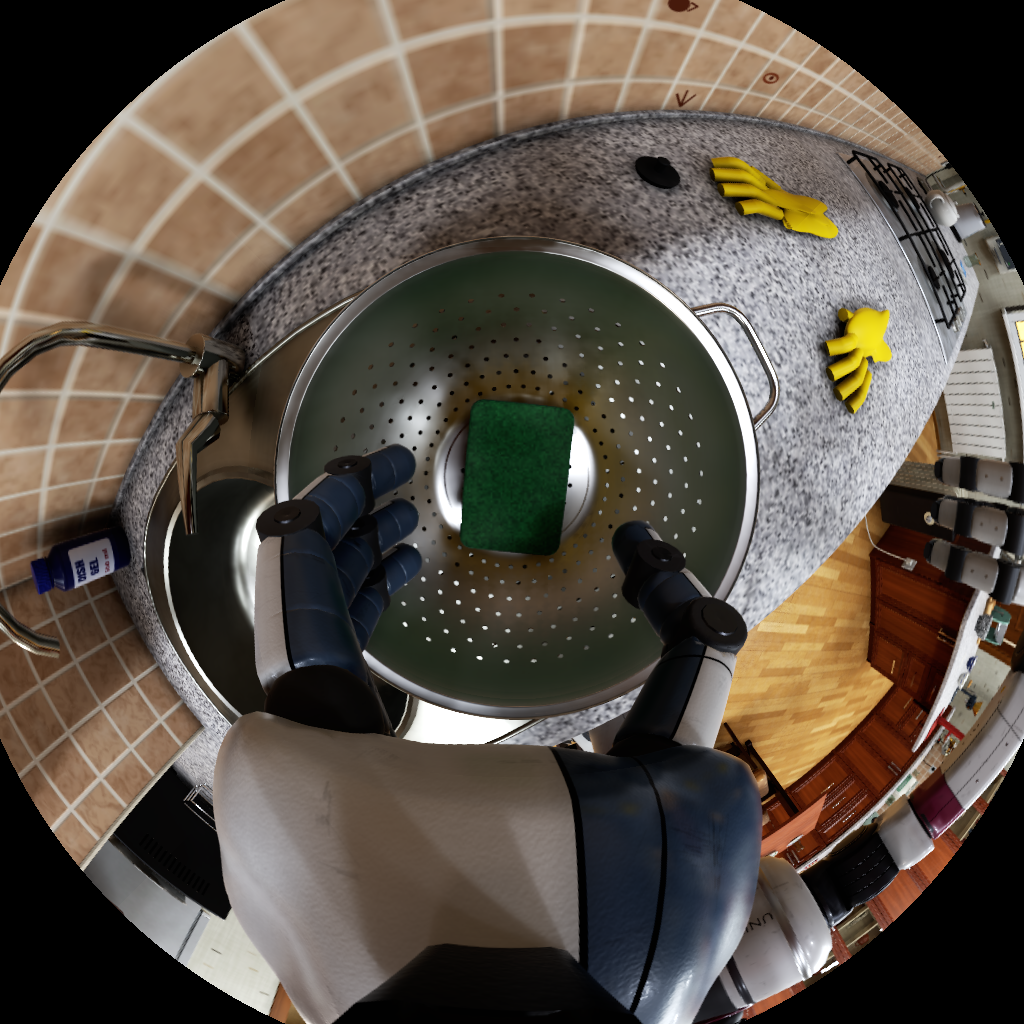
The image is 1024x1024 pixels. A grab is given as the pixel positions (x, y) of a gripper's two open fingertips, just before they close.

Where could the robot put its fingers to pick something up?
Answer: [[847, 303], [869, 367]]

